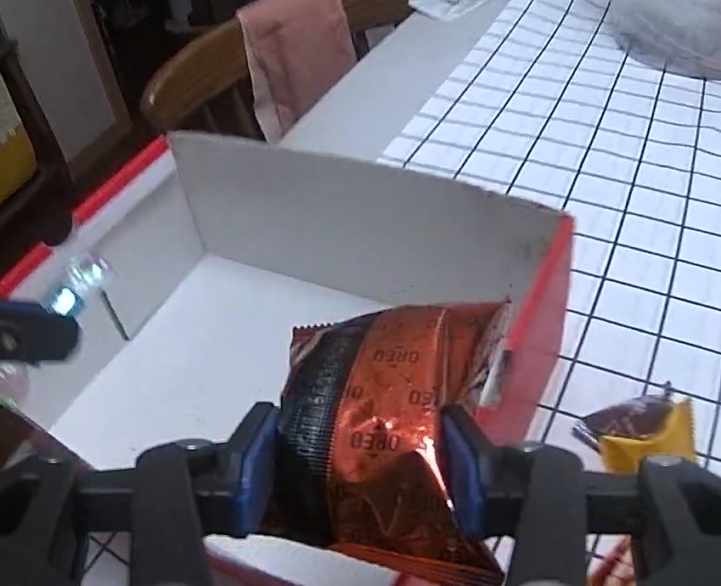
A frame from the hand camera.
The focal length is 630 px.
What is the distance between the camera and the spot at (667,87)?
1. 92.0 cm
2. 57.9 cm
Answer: 2
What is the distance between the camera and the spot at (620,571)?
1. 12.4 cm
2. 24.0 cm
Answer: 2
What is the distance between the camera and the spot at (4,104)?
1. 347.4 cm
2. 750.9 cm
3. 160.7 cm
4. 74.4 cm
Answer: 3
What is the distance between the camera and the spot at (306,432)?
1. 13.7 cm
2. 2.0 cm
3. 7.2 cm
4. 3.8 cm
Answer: 1
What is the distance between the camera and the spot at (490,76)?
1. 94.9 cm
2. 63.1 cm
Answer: 2
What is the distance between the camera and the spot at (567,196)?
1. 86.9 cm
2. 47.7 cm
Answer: 2
